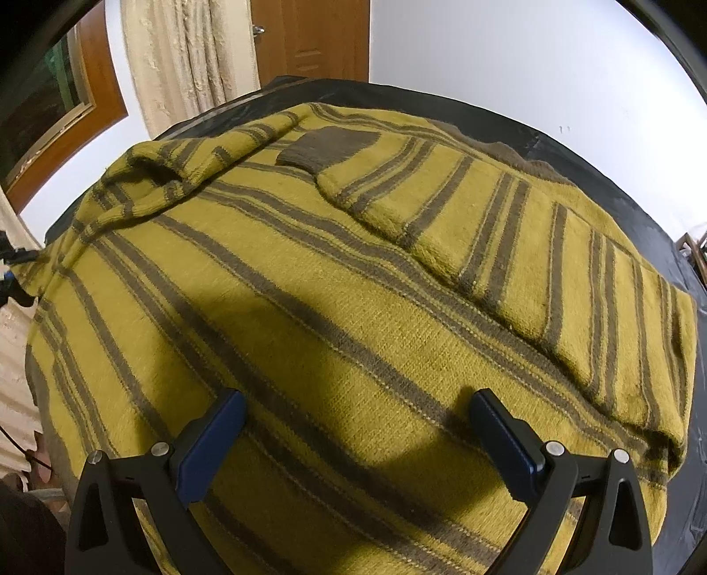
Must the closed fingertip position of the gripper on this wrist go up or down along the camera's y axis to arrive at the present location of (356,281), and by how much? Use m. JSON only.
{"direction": "up", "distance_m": 0.051}

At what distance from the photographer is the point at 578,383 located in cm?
10.5

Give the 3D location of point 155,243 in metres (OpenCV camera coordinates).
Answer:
(-0.157, -0.052, 0.164)

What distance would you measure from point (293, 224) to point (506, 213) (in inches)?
5.70

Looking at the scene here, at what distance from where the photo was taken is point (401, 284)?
0.137m

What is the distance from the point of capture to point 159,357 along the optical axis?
11.9 cm

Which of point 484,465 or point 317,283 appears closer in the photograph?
point 484,465

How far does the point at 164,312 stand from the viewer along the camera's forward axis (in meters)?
0.134

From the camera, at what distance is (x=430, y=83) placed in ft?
3.600

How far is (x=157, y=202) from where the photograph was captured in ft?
0.590

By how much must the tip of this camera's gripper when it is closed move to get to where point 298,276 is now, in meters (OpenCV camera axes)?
(-0.033, -0.055, 0.014)

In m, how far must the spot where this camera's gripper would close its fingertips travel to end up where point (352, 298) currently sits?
0.043

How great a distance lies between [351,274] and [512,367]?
94mm

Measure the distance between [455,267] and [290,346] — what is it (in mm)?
91

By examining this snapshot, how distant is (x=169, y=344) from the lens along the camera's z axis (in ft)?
0.405

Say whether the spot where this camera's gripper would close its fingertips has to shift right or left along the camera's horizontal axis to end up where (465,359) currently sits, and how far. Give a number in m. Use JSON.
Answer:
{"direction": "right", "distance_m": 0.048}

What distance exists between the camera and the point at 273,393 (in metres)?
0.112

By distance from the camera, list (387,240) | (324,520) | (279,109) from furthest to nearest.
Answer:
(279,109)
(387,240)
(324,520)

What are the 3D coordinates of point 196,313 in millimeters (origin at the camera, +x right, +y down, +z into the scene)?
(-90, 2, 133)

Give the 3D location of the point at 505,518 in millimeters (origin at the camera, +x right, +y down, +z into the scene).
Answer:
(64, 90, 80)

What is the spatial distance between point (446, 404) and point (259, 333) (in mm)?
93

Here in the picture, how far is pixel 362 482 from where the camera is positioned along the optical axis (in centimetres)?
9.3

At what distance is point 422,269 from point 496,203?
88 millimetres

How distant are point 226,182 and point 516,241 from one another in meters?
0.230

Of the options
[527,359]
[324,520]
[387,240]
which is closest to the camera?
[324,520]

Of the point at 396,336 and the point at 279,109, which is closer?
the point at 396,336

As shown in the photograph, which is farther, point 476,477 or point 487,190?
point 487,190
